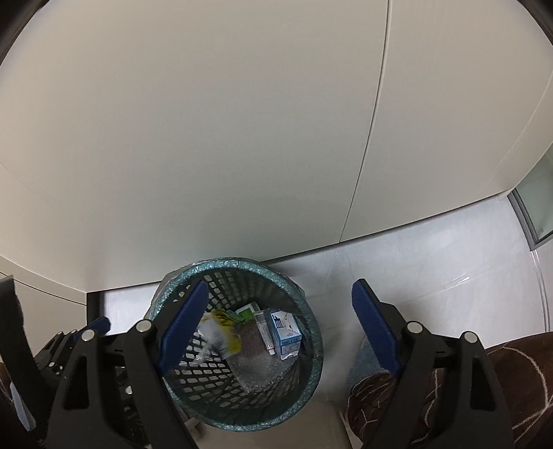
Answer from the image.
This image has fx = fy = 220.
If you stretched a string from the spot at pixel (x=206, y=366) straight to the spot at pixel (x=403, y=80), how long would it be?
A. 0.32 m
B. 0.55 m
B
If you stretched a string from the spot at pixel (x=191, y=323) straight to the spot at pixel (x=313, y=318), how long would it be?
A. 0.36 m
B. 0.58 m
C. 0.94 m
D. 0.22 m
D
If you stretched a string from the spot at pixel (x=428, y=231) straight to the spot at pixel (x=356, y=72), how long would it be?
A. 0.30 m
B. 2.26 m
C. 1.16 m
D. 0.59 m
D
Between the spot at pixel (x=428, y=231) and the spot at pixel (x=313, y=318), which is at greater depth?
A. the spot at pixel (x=313, y=318)
B. the spot at pixel (x=428, y=231)
B
